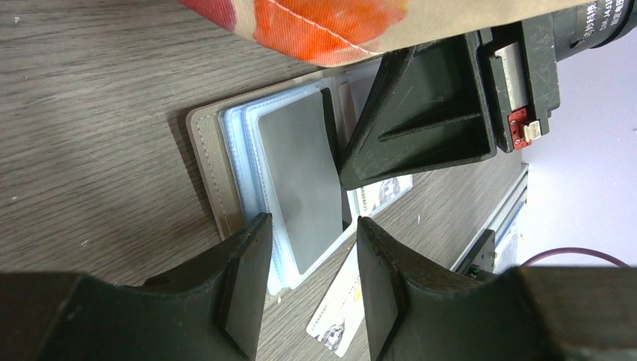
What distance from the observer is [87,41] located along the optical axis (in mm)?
101

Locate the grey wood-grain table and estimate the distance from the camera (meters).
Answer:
(90,113), 0.104 meters

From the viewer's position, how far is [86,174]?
0.11 meters

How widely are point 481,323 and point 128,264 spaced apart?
0.394 ft

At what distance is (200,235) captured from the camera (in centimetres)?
13.9

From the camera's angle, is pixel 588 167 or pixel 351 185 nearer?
pixel 351 185

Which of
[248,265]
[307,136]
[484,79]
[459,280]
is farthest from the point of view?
[307,136]

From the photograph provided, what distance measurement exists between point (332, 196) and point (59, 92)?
12.6 centimetres

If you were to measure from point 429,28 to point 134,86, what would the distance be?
0.10m

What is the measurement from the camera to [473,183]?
37.9 cm

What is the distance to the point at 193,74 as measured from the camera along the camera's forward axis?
127mm

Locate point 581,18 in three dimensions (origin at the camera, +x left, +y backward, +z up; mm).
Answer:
(-102, -124, 63)

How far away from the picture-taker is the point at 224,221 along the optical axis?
14.1 cm

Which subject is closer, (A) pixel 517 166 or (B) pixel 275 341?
(B) pixel 275 341

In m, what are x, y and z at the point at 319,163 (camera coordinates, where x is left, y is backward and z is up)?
(-0.001, -0.170, 0.010)

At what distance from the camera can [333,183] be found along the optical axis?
0.590 feet

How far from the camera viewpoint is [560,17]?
12.3 cm

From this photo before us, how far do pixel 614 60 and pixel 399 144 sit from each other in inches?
18.58
